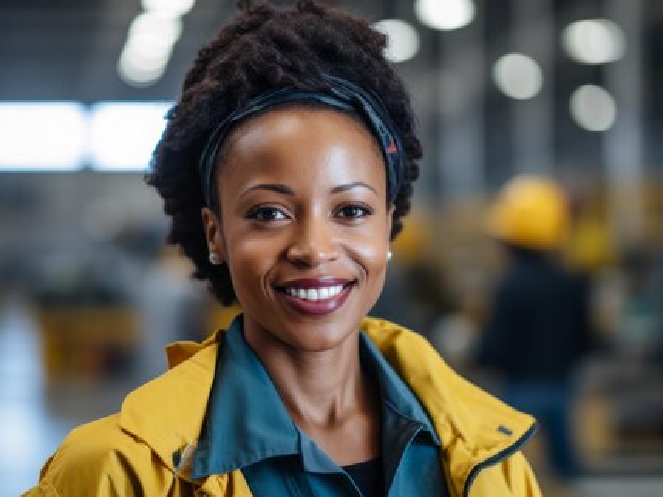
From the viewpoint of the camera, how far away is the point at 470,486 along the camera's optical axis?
5.30 feet

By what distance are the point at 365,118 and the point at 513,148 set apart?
91.1 feet

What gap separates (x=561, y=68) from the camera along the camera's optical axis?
86.0 feet

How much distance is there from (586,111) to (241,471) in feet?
84.2

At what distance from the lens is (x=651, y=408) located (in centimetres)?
700

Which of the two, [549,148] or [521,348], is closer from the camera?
[521,348]

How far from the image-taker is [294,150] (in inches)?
61.2

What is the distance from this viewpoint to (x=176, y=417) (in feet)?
4.98

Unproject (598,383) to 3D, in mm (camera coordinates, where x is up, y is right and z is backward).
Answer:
(-993, 1963, -8335)

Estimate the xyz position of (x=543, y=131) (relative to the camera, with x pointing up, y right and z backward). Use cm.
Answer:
(212, 385, -2063)

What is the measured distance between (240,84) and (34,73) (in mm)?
31694

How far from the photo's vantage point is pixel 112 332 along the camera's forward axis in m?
14.2

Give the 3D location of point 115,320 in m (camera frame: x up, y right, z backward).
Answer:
(-0.90, -2.72, -14.18)

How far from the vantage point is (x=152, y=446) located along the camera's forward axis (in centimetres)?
145

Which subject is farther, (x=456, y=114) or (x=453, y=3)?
(x=456, y=114)

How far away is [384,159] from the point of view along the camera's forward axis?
1.68 m

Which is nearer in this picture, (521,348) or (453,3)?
(521,348)

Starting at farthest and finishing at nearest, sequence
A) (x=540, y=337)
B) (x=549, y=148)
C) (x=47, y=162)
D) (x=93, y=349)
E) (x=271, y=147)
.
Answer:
(x=47, y=162) > (x=549, y=148) > (x=93, y=349) > (x=540, y=337) > (x=271, y=147)

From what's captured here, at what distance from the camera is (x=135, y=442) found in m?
1.45

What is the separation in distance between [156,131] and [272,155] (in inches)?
15.8

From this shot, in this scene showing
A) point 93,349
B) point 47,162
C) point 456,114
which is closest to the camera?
point 93,349

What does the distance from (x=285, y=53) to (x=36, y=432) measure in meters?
8.70

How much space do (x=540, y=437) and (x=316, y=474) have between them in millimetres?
5011
